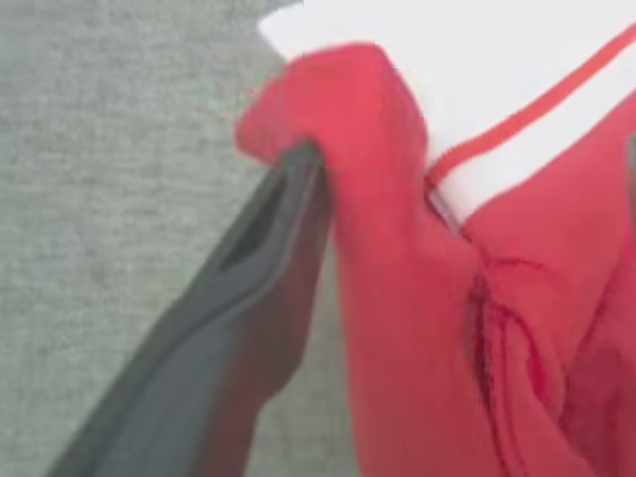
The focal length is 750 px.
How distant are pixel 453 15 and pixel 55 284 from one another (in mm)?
107

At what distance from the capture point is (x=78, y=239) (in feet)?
0.59

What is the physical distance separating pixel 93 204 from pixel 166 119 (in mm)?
24

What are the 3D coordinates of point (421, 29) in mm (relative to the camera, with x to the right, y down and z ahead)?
(24, -51, 181)

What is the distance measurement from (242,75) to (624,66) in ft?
0.30

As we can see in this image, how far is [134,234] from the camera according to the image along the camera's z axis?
0.18 metres

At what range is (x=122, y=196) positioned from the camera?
18.1cm

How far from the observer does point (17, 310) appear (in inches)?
7.03

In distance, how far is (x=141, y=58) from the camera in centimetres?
18.8

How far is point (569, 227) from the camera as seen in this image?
15.7 centimetres

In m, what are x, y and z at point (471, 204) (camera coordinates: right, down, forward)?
(0.033, -0.007, 0.164)

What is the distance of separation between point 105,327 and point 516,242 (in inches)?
3.45

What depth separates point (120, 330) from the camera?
0.17 meters

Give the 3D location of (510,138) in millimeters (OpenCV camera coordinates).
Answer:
(44, -22, 168)

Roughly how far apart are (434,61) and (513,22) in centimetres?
2.3

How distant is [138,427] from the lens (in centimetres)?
7.4

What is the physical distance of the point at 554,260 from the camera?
0.15 metres
